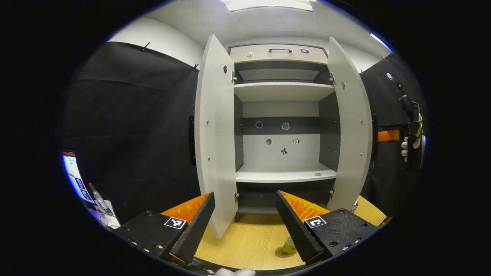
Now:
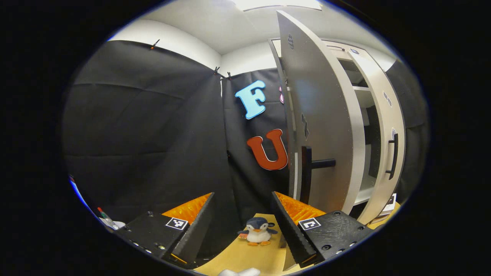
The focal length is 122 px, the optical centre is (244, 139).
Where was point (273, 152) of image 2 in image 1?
hidden
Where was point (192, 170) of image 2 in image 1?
[168, 148]
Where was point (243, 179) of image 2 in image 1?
hidden
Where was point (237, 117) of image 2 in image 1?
hidden
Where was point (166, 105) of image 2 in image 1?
[151, 97]
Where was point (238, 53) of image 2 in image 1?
hidden
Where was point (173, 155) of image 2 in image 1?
[154, 136]
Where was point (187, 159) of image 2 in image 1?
[164, 139]
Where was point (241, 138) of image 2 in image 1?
hidden
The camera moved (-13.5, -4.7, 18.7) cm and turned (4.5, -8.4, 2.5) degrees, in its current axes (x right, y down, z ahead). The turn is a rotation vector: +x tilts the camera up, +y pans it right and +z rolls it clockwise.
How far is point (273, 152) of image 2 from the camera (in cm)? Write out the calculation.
Same point in image 1: hidden, so can't triangulate
Depth by eye ~ 91.5 cm
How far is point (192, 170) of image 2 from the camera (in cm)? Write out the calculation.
Same point in image 1: (168, 148)
Lens distortion: too large to triangulate
Depth by eye ~ 70.3 cm
